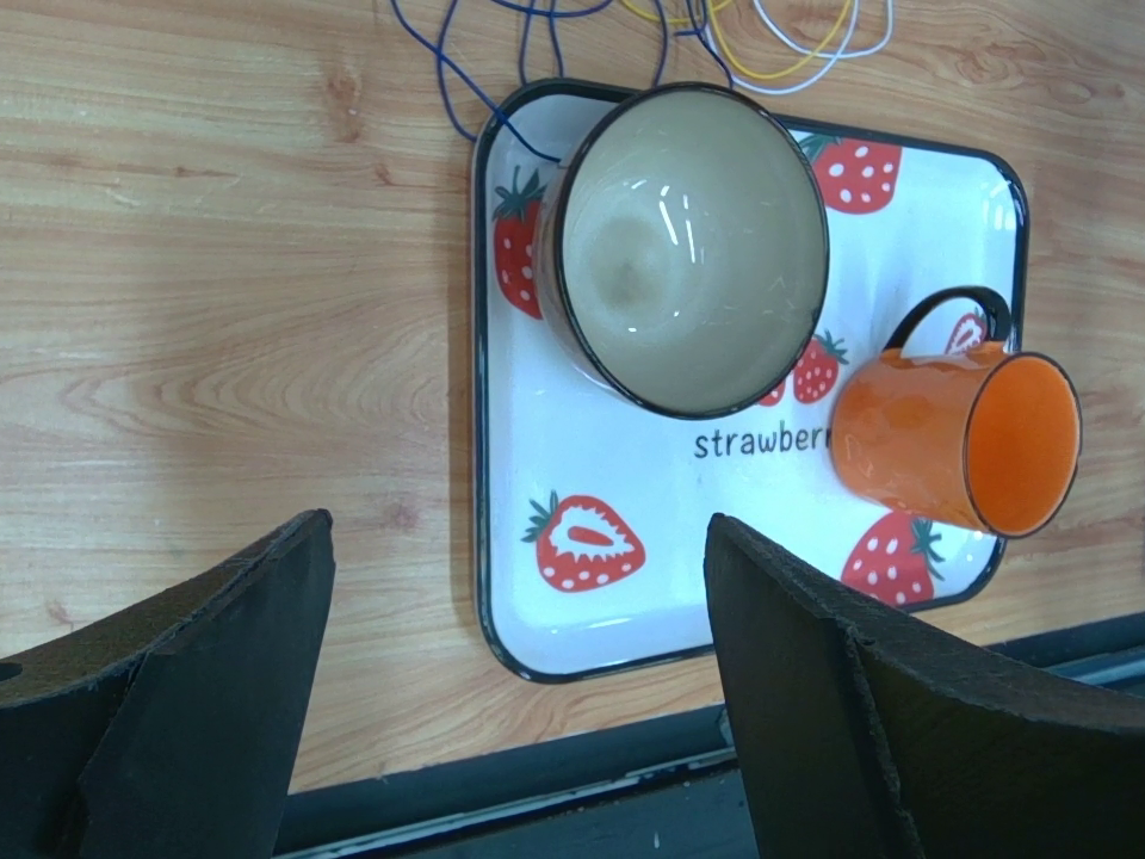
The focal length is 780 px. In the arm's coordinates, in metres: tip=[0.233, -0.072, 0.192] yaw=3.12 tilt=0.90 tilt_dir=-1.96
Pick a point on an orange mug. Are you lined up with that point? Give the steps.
Orange mug: at (954, 425)
Going straight down, the gripper lands at: (334, 458)
Gap right in the image: about 0.270 m
Gap up in the image: about 0.015 m
Image right, in the arm's axes = (cos(yaw), sin(yaw)) = (cos(3.12), sin(3.12)) = (-1.000, 0.022)
Image up, in the arm's axes = (-sin(yaw), cos(yaw)) = (-0.022, -1.000)
Move = gap right * image right + gap up * image up = 0.270 * (-1.000, 0.022) + 0.015 * (-0.022, -1.000) = (-0.270, -0.009) m
New position = tip + move = (0.233, -0.072) + (-0.270, -0.009) = (-0.037, -0.081) m
Length of the move = sqrt((-0.270)^2 + (-0.009)^2) = 0.270 m
Lined up (within 0.02 m)? 0.270 >= 0.02, so no
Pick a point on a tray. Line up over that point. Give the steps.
Tray: at (593, 463)
Going straight down, the gripper lands at: (334, 458)
Gap right in the image: about 0.120 m
Gap up in the image: about -0.005 m
Image right, in the arm's axes = (cos(yaw), sin(yaw)) = (cos(3.12), sin(3.12)) = (-1.000, 0.022)
Image up, in the arm's axes = (-sin(yaw), cos(yaw)) = (-0.022, -1.000)
Move = gap right * image right + gap up * image up = 0.120 * (-1.000, 0.022) + (-0.005) * (-0.022, -1.000) = (-0.120, 0.008) m
New position = tip + move = (0.233, -0.072) + (-0.120, 0.008) = (0.113, -0.064) m
Length of the move = sqrt((-0.120)^2 + 0.008^2) = 0.120 m
Lined up to begin with (within 0.02 m)? 0.120 >= 0.02, so no
